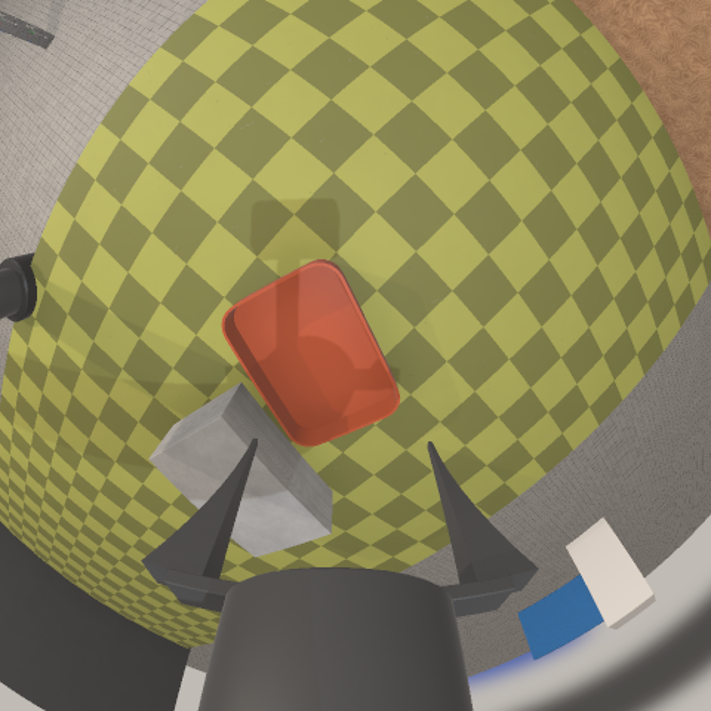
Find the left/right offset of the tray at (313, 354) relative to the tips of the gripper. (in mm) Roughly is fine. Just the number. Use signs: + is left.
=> 31
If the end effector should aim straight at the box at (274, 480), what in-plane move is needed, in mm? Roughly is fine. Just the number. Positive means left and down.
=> [67, 128]
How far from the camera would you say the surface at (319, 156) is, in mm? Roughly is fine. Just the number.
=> 268
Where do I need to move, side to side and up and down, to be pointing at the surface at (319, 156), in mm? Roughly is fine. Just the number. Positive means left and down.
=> [24, -170]
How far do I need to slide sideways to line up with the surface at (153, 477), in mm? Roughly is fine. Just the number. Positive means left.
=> 275
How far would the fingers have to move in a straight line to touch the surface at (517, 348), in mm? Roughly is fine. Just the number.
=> 263
